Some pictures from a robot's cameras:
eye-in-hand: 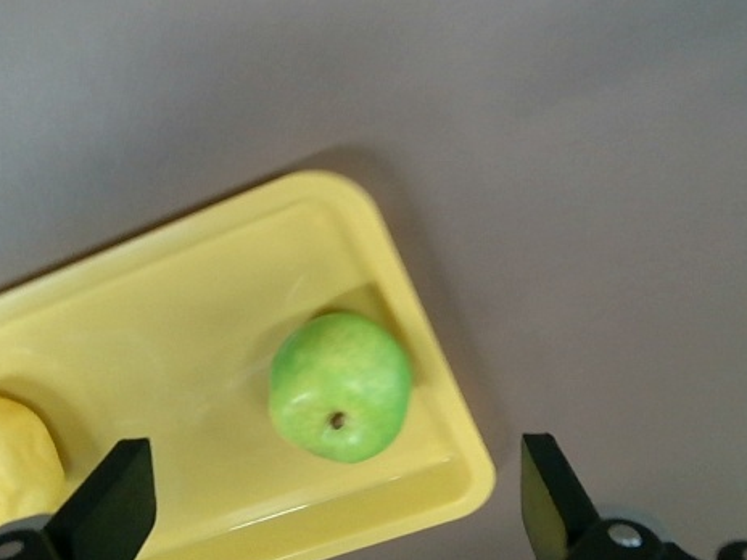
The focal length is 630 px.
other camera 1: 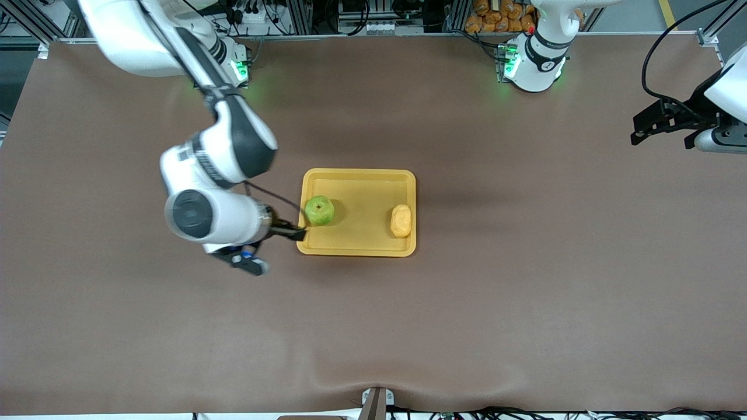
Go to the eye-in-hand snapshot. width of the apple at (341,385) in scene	0.08 m.
